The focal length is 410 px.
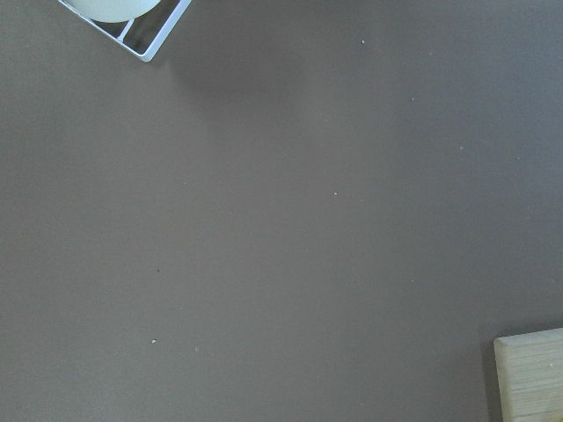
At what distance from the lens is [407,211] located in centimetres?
36.0

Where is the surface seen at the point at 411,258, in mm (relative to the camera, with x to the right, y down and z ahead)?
(114, 40, 361)

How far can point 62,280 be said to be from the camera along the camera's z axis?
35.8cm

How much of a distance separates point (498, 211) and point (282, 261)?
19.5cm

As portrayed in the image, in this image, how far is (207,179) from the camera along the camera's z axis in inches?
14.07

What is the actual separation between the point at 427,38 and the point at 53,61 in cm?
32.7

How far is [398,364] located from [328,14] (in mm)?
313

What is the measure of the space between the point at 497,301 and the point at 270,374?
211mm

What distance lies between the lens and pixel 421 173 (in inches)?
14.14

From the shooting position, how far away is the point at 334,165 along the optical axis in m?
0.36

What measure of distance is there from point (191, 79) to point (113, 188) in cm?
11.6

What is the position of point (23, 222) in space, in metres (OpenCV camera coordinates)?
(-0.226, 0.008, 0.356)

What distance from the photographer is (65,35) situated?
354 millimetres

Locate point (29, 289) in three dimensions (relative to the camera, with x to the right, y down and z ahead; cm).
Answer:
(-22.1, 6.7, 35.8)

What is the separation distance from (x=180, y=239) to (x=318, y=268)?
0.12 m

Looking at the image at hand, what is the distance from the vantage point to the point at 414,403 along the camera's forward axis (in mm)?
363

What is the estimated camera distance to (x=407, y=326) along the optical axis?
36.2 centimetres

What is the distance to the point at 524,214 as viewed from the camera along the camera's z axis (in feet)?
1.18
